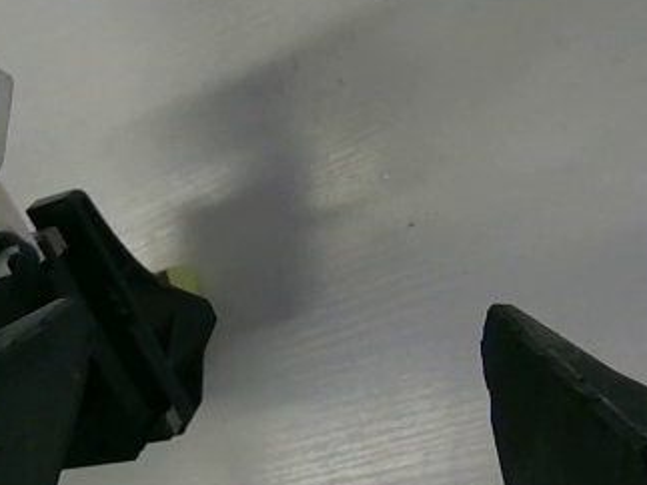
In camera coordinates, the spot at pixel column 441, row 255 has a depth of 13 inches.
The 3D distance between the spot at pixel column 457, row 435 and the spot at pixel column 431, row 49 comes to 7 inches.
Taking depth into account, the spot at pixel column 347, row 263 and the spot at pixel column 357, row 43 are 4 inches apart.
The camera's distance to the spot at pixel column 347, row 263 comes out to 14 inches.
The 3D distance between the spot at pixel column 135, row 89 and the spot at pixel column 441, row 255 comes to 7 inches.
